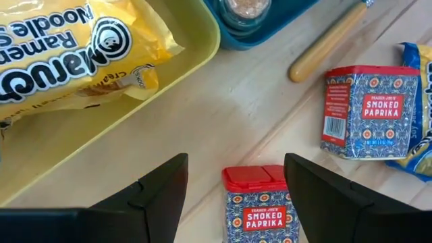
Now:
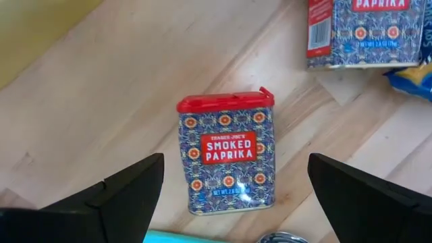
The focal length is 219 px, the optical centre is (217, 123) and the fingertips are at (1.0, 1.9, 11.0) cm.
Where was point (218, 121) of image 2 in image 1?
[259, 198]
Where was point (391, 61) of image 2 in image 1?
[389, 156]
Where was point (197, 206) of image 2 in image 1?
out of view
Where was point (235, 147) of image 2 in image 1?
[269, 217]
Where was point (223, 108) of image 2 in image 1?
[265, 190]
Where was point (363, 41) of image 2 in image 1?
[369, 140]
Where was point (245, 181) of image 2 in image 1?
out of view
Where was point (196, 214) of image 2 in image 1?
out of view
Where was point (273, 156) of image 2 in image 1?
[298, 225]
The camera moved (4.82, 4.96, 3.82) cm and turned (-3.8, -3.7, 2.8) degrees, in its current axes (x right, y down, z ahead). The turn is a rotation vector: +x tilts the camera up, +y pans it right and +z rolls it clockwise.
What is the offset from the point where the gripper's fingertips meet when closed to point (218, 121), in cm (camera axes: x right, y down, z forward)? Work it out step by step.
Same point in image 1: (259, 198)
Lens distortion: small
Corrected for the turn = (259, 198) rotated by (3.8, 3.7, -2.8) degrees = (276, 181)
Parallax in y = 181 - 121 = 60 px
Pixels from centre = 181 - 123 = 58 px
Depth = (focal length × move down - pixels from centre × move ahead) / parallax = (219 × 4.96 - 58 × 3.82) / 60 = (1086.24 - 221.56) / 60 = 864.68 / 60 = 14.4 cm
Right of the camera = (x - centre x) × depth / focal length = (218 - 217) × 14.4 / 219 = 0.1 cm
Down from the camera = (y - centre y) × depth / focal length = (121 - 123) × 14.4 / 219 = -0.1 cm
From the fingertips = (right, down, depth) - fingertips = (0.1, -0.1, 14.4) - (1.0, 1.9, 11.0) = (-0.9, -2.0, 3.4) cm
Between the fingers? no
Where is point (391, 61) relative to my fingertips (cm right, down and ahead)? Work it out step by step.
Same point in image 1: (389, 156)
Lens distortion: small
Corrected for the turn = (389, 156) rotated by (3.8, 3.7, -2.8) degrees = (413, 134)
Parallax in y = 134 - 61 = 73 px
Pixels from centre = 134 - 123 = 11 px
Depth = (focal length × move down - pixels from centre × move ahead) / parallax = (219 × 4.96 - 11 × 3.82) / 73 = (1086.24 - 42.02) / 73 = 1044.22 / 73 = 14.3 cm
Right of the camera ≈ 11.5 cm
Down from the camera ≈ -4.1 cm
From the fingertips = (right, down, depth) - fingertips = (11.5, -4.1, 14.3) - (1.0, 1.9, 11.0) = (10.5, -6.0, 3.3) cm
Between the fingers? no
